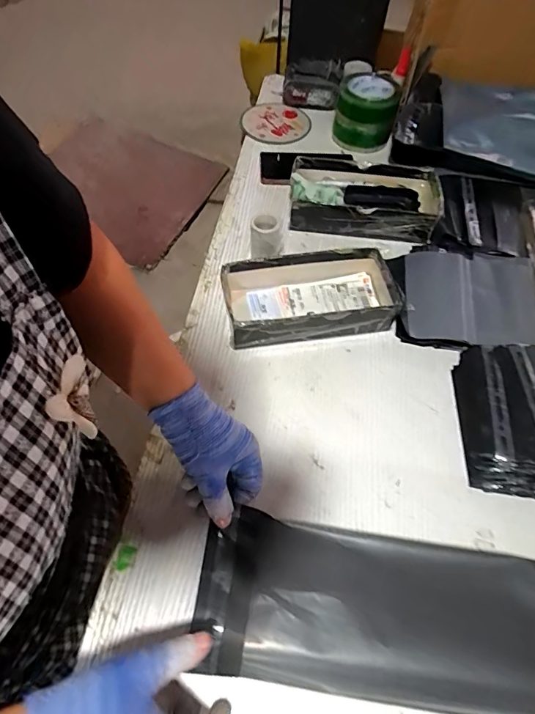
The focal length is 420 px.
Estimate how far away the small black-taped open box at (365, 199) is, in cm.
66.7
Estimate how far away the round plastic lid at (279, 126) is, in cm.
81.9
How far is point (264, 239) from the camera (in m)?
0.587
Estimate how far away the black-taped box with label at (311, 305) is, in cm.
56.2
